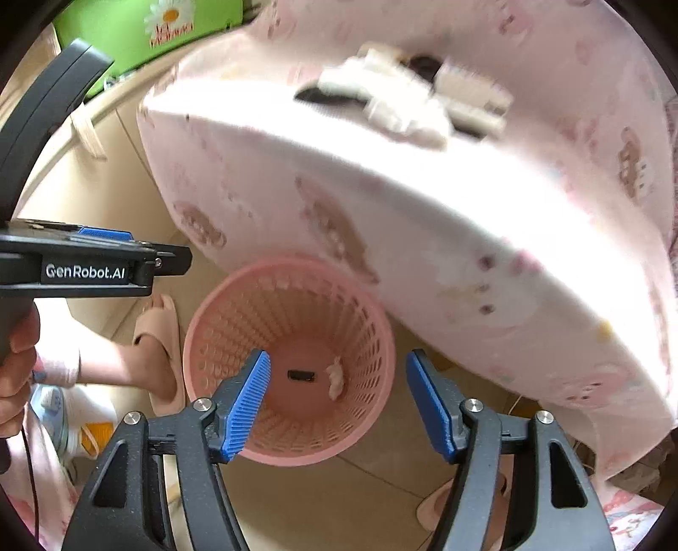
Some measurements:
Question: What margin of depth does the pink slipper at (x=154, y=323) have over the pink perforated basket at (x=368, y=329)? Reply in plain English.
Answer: Looks like 10.2 cm.

